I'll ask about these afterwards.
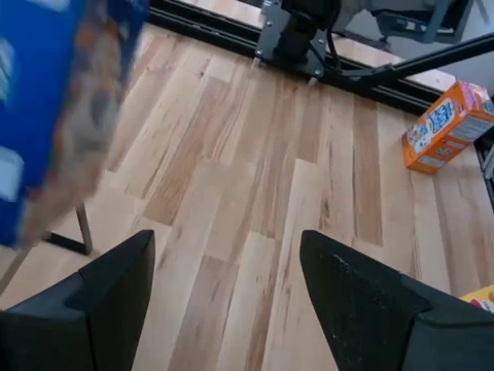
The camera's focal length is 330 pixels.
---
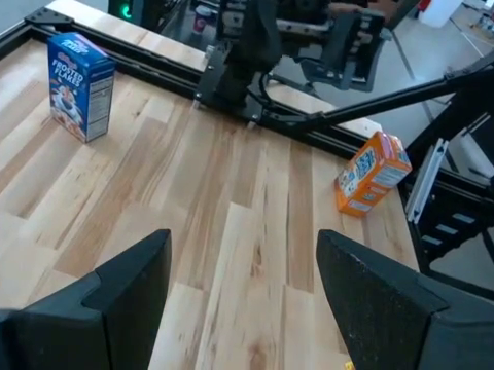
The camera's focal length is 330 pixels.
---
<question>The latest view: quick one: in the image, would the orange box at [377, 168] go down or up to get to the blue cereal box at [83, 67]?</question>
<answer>up</answer>
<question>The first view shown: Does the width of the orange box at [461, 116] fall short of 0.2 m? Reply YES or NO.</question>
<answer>YES</answer>
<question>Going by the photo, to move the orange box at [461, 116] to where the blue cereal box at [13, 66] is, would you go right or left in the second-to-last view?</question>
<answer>left</answer>
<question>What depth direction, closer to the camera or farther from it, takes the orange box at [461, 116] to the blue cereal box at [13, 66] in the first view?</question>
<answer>closer</answer>
